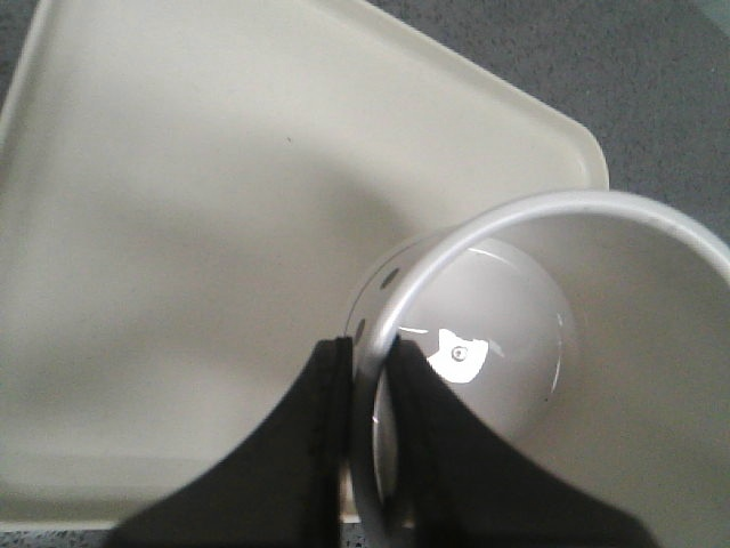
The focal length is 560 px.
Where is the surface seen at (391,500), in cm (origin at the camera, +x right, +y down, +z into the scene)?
(0.5, 4.6, 10.4)

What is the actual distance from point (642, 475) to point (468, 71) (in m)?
0.203

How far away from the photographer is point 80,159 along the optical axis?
0.191 metres

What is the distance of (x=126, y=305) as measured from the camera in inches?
7.69

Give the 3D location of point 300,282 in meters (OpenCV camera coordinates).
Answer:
(-0.027, 0.014, 0.233)

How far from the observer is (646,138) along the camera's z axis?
1.306ft

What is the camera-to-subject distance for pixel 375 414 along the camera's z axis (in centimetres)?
11.6

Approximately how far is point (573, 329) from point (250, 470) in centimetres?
14.7

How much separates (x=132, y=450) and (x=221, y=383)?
0.036 meters

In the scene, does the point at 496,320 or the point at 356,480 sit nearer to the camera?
the point at 356,480

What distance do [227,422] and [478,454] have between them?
0.157 meters

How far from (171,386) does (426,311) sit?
95 millimetres

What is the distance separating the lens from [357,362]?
0.111 m

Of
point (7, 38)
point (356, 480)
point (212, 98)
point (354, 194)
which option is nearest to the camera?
point (356, 480)

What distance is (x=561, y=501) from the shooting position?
64 mm

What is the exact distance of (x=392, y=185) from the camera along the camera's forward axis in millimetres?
264

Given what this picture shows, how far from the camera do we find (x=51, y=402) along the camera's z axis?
0.181 m

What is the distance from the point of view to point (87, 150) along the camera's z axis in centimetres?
19.3

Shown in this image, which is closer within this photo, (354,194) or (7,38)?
(7,38)

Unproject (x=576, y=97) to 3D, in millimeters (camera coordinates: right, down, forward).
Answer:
(133, -96, 356)

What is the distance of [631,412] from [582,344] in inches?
1.02

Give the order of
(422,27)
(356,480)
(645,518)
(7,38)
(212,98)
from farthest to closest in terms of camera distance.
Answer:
(422,27) → (212,98) → (7,38) → (645,518) → (356,480)
